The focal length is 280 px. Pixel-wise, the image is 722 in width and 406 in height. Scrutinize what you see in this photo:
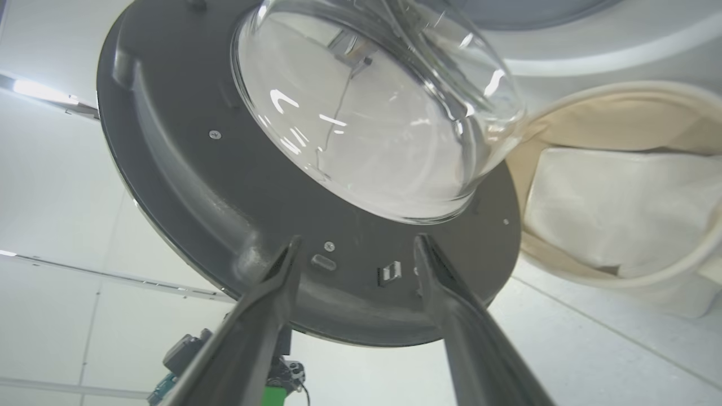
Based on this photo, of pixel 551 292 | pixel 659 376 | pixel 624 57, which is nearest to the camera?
pixel 624 57

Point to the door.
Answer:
(225, 215)

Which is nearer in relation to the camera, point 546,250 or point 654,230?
point 654,230

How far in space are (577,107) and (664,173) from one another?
13.4 cm

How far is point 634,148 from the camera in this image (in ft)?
1.15

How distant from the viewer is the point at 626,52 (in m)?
0.28

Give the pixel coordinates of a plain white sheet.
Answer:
(621, 208)

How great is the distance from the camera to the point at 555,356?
0.47 m

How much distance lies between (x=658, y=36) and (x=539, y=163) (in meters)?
0.27

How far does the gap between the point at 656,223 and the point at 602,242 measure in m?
0.07

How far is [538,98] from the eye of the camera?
41.4 cm

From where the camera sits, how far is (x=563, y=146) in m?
0.44

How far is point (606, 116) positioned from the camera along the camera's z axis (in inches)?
13.96

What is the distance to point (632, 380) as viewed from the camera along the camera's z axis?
1.247 feet

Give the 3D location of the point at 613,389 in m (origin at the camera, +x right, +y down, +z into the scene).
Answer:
(0.380, 0.279, 0.390)

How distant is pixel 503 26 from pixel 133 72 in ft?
1.46

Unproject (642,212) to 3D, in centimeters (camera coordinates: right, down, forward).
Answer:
(41.6, 1.3, 38.9)

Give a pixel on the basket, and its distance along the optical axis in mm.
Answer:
(621,106), 332 mm

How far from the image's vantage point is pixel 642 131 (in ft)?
1.09

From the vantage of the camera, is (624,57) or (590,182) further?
(590,182)
